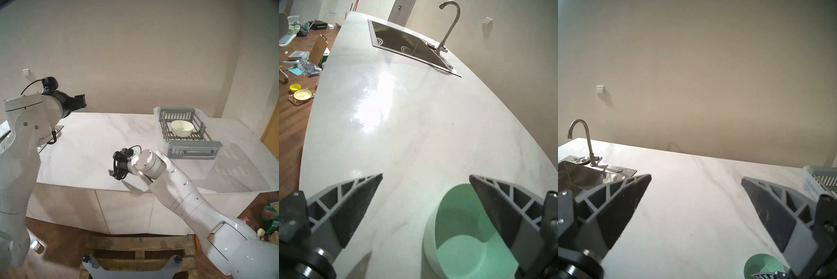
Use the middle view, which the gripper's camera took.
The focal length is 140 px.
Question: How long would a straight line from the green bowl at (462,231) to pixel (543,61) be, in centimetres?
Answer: Approximately 112.9 centimetres.

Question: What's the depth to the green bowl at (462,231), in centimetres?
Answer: Approximately 16.4 centimetres.

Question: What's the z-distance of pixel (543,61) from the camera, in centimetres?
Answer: Approximately 69.1 centimetres.

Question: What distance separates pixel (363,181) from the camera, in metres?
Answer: Approximately 0.090 metres.

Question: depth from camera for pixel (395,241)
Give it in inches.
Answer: Approximately 5.2 inches.

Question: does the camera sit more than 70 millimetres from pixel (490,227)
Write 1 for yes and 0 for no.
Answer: 1

